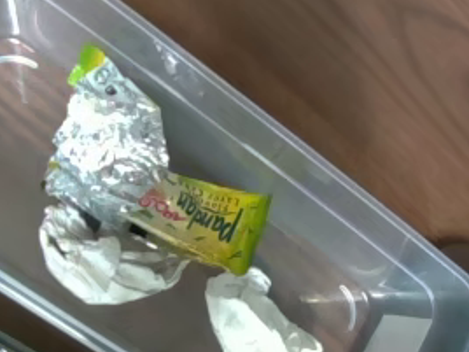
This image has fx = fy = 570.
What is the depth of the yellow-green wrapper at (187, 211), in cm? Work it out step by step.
Physical size: about 6.9 cm
Edge pixels: (142, 196), (259, 237)
Size in the image = sqrt((259 - 142)^2 + (237 - 196)^2) = 124 px
Depth = focal length * physical size / size in the image = 570 * 6.9 / 124 = 31.7 cm
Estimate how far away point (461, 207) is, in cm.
43.0
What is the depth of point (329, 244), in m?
0.361
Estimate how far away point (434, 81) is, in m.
0.434
